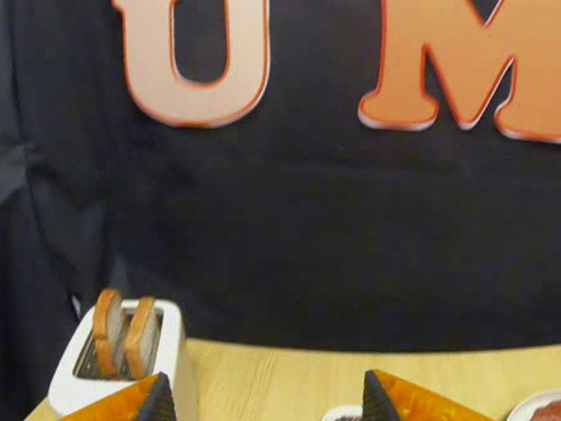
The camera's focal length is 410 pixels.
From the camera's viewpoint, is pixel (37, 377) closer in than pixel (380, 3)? No
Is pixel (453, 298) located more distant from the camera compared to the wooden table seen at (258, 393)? Yes
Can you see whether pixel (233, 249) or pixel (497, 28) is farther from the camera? Pixel (233, 249)
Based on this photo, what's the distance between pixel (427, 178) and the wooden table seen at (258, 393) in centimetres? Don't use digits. Forty-five centimetres
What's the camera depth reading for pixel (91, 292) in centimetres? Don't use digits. Eighty-seven centimetres
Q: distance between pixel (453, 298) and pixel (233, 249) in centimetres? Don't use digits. Forty-two centimetres
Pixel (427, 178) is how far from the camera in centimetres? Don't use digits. Sixty-two centimetres
